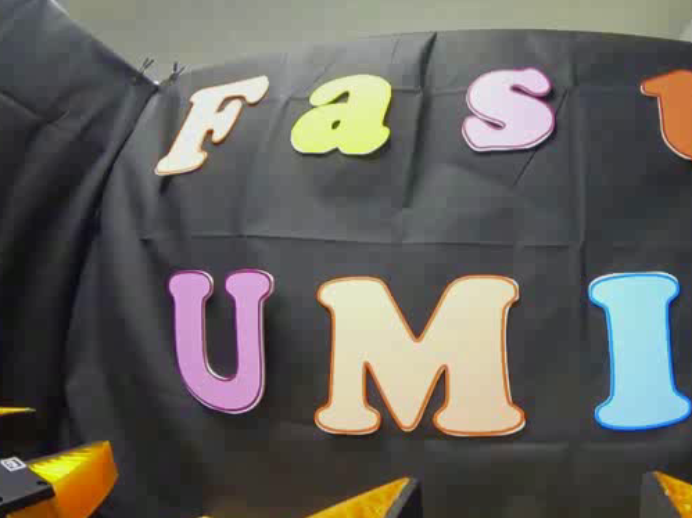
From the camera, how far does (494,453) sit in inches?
24.94

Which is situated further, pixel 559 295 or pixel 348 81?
pixel 348 81

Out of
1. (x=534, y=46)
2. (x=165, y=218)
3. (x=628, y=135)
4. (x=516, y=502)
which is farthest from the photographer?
(x=165, y=218)

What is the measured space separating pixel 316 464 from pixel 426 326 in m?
0.36

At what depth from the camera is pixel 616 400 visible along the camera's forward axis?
1.893 ft

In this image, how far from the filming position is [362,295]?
794mm

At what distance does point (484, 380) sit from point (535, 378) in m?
0.09

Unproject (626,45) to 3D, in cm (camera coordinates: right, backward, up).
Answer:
(59.6, -79.1, 61.5)

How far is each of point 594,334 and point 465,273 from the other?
0.839 ft

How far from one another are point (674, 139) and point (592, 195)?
24.2cm

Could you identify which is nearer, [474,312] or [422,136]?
[474,312]

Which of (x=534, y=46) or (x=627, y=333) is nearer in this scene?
(x=627, y=333)

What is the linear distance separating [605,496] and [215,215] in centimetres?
99.6

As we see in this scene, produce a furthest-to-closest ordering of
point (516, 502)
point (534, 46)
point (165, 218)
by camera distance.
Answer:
point (165, 218) > point (534, 46) > point (516, 502)

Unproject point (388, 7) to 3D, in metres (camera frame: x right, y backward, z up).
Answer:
(0.072, -2.209, 1.636)

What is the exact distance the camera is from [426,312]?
2.467 ft

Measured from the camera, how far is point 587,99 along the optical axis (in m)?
0.78

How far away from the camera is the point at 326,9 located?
2290 millimetres

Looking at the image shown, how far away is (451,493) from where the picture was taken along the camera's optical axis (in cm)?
64.4

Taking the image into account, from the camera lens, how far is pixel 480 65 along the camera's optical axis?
0.91 meters

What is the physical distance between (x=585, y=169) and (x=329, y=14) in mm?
2265

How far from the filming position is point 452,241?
2.565 feet

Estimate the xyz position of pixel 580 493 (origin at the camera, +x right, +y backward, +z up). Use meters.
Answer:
(0.346, -0.557, -0.448)
